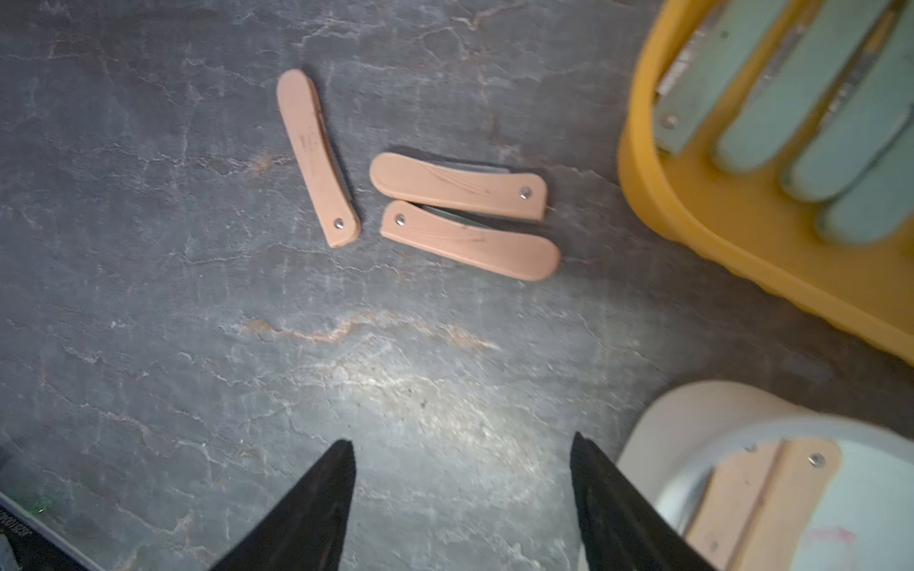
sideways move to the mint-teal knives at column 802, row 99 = 0.147 metres to the right
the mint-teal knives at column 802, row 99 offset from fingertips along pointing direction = 0.094 metres
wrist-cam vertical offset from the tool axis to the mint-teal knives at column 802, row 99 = 0.091 metres up
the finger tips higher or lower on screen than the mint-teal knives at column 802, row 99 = lower
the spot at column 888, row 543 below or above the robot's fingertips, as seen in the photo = below
